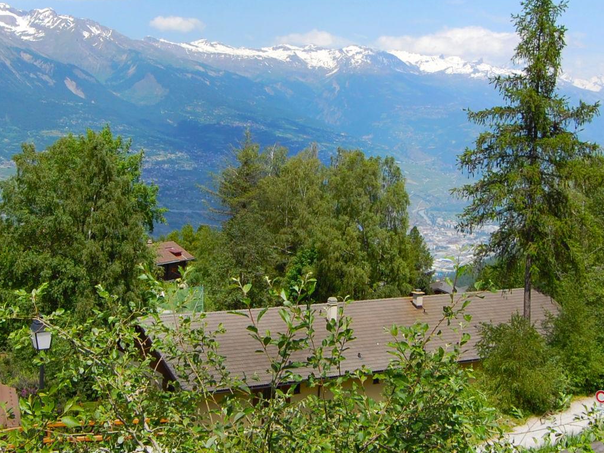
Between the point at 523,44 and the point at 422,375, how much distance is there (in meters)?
20.6

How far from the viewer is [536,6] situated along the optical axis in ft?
75.7

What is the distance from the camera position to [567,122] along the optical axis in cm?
2402

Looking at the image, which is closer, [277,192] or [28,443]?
[28,443]

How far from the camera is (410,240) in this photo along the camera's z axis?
48398 mm

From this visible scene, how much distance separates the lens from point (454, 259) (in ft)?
15.3

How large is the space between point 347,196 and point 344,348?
126 feet

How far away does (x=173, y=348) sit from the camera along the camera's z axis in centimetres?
548

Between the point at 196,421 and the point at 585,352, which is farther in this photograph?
the point at 585,352

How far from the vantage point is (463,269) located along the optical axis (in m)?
4.84

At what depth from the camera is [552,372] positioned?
2491 centimetres

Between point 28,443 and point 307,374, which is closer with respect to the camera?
point 28,443

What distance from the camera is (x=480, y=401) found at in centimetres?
565

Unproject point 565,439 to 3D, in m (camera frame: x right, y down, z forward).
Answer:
(2.01, 1.61, 5.95)

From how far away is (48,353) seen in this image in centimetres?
509

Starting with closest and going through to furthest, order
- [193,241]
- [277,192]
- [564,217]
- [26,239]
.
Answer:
[564,217] < [26,239] < [277,192] < [193,241]

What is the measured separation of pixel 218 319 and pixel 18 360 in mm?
9328

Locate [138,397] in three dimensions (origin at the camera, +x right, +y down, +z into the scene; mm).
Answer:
(-1134, 1173, 5176)

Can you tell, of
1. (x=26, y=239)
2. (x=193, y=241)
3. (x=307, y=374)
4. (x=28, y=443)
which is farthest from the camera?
(x=193, y=241)

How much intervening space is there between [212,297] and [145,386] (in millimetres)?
34819

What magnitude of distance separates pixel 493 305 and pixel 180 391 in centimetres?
2909

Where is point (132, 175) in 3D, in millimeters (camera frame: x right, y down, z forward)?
(-9122, -2736, 39212)

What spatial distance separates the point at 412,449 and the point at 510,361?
21.0m
